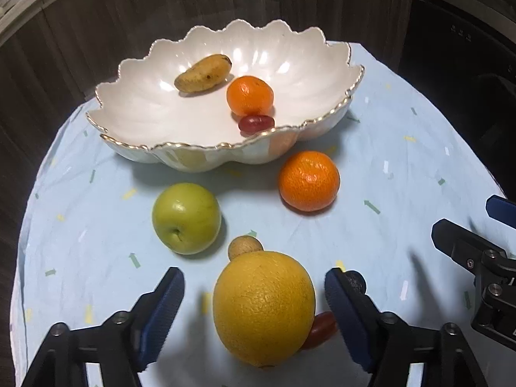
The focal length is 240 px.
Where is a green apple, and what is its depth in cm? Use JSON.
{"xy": [186, 218], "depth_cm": 13.8}
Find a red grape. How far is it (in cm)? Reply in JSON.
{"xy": [321, 329], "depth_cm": 12.0}
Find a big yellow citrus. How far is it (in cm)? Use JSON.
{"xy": [264, 307], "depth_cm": 9.6}
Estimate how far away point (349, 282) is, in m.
0.095
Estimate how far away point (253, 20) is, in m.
0.456
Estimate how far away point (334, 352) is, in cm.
12.1
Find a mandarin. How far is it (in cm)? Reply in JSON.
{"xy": [309, 180], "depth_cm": 15.4}
